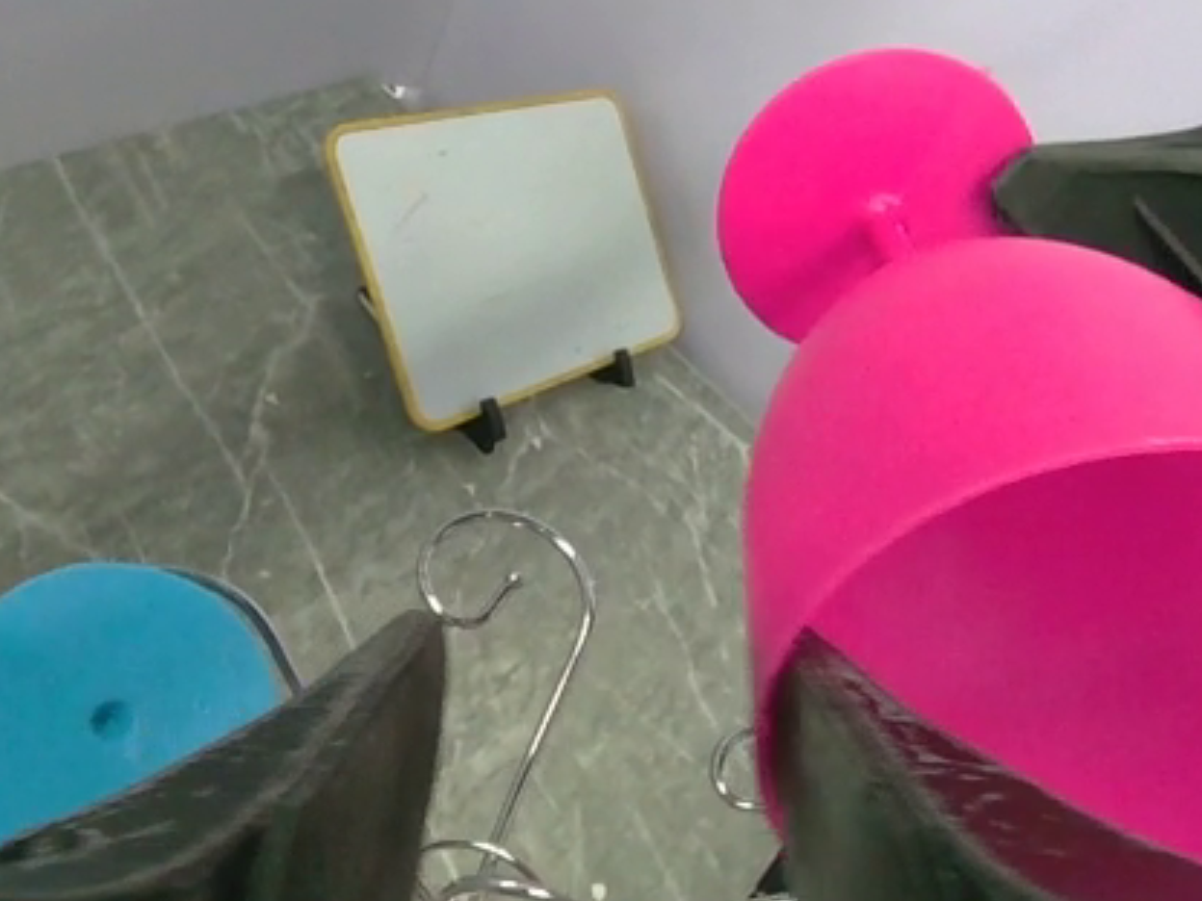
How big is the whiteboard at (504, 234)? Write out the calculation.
Physical span ≈ 20.8 cm
Edges: (465, 111), (554, 386)
Span in pixels = √((554 - 465)² + (386 - 111)²) = 289 px
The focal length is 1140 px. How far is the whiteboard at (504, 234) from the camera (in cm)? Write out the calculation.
Depth = focal length · physical span / span in pixels = 1140 · 20.8 / 289 = 82.0 cm
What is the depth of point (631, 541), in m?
0.830
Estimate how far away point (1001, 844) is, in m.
0.076
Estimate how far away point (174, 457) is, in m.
0.704
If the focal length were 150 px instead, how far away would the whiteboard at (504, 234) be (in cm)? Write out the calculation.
Depth = focal length · physical span / span in pixels = 150 · 20.8 / 289 = 10.8 cm
